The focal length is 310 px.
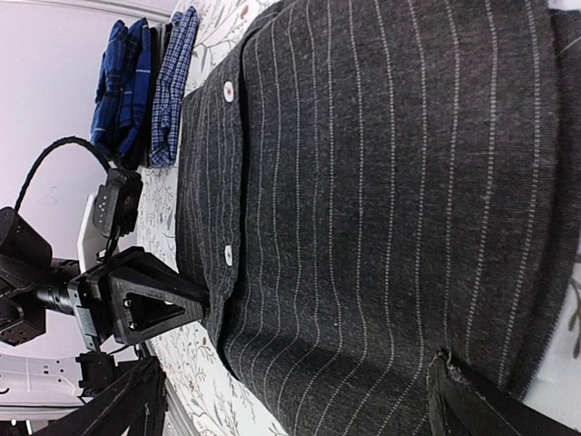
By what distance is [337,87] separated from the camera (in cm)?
10.6

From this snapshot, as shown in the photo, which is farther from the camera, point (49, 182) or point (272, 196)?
point (49, 182)

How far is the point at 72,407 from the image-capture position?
0.571m

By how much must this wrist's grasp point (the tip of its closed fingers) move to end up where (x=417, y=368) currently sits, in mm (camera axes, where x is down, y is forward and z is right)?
(1, 0, 42)

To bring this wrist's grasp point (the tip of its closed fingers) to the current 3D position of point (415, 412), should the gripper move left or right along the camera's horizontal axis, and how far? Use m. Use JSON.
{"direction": "right", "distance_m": 0.041}

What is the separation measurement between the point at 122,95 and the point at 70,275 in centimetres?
24.0

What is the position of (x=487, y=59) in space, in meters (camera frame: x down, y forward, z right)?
(-0.042, 0.064, 0.052)

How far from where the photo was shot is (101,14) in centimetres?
52.9

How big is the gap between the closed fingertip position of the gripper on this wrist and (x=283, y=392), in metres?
0.044

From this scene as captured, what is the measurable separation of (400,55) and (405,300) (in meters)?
0.079

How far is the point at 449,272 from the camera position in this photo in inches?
3.17

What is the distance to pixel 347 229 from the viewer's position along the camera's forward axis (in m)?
0.110

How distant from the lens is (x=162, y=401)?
3.55 inches

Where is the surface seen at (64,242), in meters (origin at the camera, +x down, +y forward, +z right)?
(0.057, 0.564, -0.509)

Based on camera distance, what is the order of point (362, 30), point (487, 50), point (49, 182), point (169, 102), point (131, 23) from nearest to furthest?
1. point (487, 50)
2. point (362, 30)
3. point (169, 102)
4. point (49, 182)
5. point (131, 23)

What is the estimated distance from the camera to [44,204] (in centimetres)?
52.9

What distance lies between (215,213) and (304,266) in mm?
73

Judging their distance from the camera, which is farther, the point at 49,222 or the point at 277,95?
the point at 49,222

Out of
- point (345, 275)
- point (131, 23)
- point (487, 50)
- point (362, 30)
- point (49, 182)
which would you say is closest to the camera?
point (487, 50)

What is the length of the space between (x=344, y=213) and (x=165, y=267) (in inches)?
7.40

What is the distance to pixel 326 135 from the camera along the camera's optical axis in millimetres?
113

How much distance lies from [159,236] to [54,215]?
342 millimetres

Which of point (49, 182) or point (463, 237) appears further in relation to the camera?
point (49, 182)

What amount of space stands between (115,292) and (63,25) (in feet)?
2.244

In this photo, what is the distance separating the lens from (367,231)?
4.10 inches

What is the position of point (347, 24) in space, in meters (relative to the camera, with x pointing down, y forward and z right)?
(-0.069, 0.096, 0.020)

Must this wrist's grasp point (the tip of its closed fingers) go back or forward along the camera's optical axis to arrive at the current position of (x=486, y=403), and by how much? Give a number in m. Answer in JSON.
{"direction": "back", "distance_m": 0.036}
